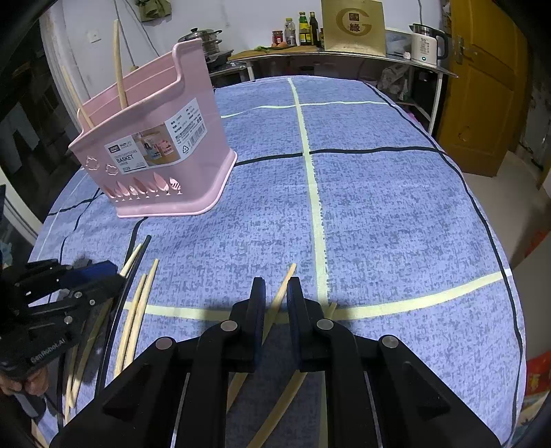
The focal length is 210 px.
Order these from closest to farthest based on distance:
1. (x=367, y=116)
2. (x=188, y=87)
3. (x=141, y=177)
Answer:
(x=188, y=87) → (x=141, y=177) → (x=367, y=116)

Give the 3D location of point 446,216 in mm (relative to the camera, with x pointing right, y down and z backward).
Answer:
(139, -12, -129)

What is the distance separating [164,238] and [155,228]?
0.062 ft

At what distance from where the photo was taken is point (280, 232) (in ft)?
0.492

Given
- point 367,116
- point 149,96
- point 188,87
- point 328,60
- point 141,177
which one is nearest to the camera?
point 149,96

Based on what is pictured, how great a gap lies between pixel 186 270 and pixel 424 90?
60.38 inches

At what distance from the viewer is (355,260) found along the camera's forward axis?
12.7 cm

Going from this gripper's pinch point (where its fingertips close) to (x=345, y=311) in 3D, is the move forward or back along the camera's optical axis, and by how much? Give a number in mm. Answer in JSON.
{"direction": "back", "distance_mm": 18}

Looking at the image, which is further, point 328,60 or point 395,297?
point 328,60

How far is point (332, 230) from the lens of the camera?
0.143 metres

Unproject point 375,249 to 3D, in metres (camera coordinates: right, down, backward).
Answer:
(0.067, 0.012, -0.129)

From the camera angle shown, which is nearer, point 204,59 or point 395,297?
point 395,297

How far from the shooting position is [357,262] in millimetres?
126

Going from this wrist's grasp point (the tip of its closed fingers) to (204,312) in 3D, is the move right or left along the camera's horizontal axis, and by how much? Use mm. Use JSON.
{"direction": "left", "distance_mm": 46}

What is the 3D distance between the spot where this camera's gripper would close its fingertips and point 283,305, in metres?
0.013

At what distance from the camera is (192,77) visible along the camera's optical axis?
4.81 inches

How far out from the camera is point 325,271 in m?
0.127

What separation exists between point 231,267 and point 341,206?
0.091 m

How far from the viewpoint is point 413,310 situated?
101 mm

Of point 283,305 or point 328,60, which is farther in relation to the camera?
point 328,60

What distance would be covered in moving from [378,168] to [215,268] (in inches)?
6.47

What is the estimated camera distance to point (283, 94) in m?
0.329

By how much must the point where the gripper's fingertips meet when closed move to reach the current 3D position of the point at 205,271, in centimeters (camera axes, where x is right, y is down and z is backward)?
(-4.9, -0.9, -1.2)

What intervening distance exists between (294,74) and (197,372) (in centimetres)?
143.4

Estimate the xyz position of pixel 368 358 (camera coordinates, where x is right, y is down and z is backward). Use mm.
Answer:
(35, 47, -62)

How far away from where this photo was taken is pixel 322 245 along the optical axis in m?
0.138

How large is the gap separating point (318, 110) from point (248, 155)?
14.0 cm
